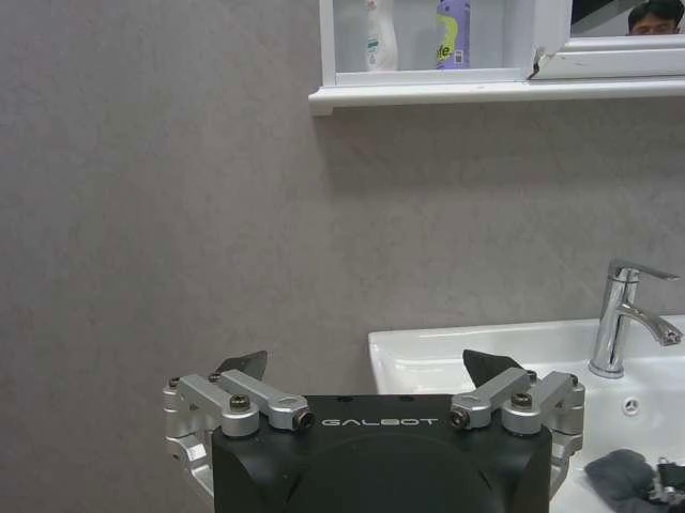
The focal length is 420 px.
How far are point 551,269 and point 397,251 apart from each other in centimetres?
27.2

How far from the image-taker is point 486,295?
2.402ft

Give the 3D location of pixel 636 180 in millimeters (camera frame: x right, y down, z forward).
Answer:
(487, -137, 699)

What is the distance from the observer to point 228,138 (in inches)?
25.78

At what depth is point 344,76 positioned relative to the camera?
560 mm

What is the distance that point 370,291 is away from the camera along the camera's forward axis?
28.40 inches

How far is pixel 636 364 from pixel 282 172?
68.1cm

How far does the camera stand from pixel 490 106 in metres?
0.66

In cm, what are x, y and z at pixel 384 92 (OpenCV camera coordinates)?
(5.3, -22.0, 54.5)

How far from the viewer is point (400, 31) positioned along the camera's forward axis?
0.64 m

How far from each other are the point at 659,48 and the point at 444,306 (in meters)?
0.47

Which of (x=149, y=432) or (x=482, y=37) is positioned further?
(x=149, y=432)

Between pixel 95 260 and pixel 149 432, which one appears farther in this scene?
pixel 149 432

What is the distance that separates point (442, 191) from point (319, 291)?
0.26m

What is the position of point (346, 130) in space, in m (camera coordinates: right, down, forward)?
(0.003, -0.206, 0.661)

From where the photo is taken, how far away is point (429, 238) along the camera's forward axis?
70.5 centimetres

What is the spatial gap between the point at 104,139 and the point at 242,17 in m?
0.28

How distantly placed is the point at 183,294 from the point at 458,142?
0.51 metres

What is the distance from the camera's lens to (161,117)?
25.33 inches

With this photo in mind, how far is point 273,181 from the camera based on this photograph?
67.3 centimetres
